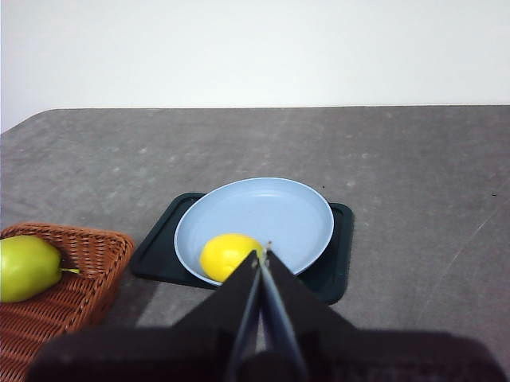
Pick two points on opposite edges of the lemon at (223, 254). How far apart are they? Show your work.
Physical span ~ 6.0 cm
Opposite edges: (204, 269), (250, 236)
Span in the image = sqrt((250 - 204)**2 + (269 - 236)**2) = 57 px
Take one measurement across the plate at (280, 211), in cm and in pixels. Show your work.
Physical span ~ 19.6 cm
Opposite edges: (174, 239), (332, 218)
Span in the image = sqrt((332 - 174)**2 + (239 - 218)**2) = 159 px
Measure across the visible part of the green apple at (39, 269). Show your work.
Physical span ~ 6.3 cm
Opposite edges: (39, 238), (39, 293)
Span in the image = 293 - 238 = 55 px
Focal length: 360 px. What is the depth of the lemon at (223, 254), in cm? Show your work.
Distance = focal length * physical span / span in the image = 360 * 6.0 / 57 = 37.9 cm
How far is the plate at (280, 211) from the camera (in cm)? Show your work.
Distance = focal length * physical span / span in the image = 360 * 19.6 / 159 = 44.4 cm
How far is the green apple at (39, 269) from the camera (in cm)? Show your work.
Distance = focal length * physical span / span in the image = 360 * 6.3 / 55 = 41.2 cm
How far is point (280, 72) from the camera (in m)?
0.767
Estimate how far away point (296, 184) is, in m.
0.504
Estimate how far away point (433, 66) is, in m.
0.684
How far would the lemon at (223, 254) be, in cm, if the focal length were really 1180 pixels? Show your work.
Distance = focal length * physical span / span in the image = 1180 * 6.0 / 57 = 124.2 cm
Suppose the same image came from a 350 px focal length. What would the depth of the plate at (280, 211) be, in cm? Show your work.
Distance = focal length * physical span / span in the image = 350 * 19.6 / 159 = 43.1 cm
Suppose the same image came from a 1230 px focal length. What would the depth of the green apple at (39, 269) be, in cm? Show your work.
Distance = focal length * physical span / span in the image = 1230 * 6.3 / 55 = 140.9 cm
